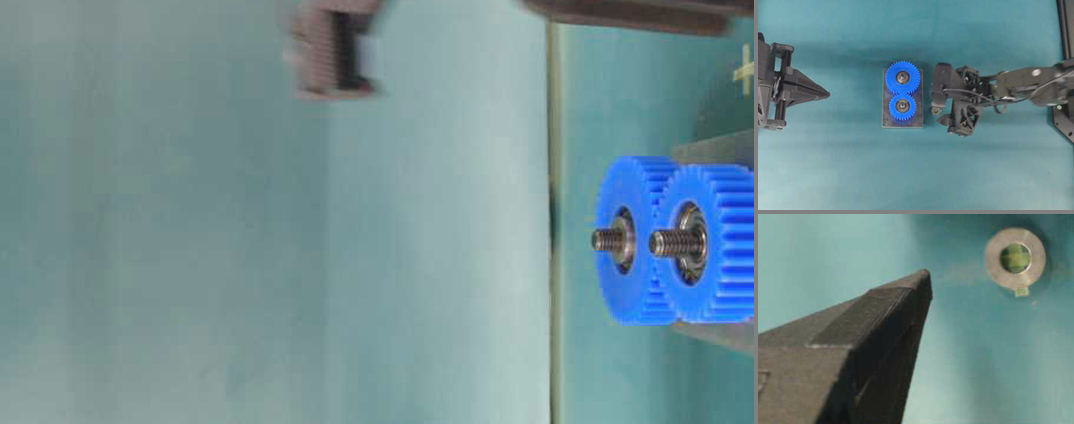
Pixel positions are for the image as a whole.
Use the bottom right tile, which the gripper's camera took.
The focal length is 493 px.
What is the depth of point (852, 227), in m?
0.196
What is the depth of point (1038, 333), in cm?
19.4
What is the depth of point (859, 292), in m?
0.198
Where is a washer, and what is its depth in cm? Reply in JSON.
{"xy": [1015, 256], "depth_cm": 19.0}
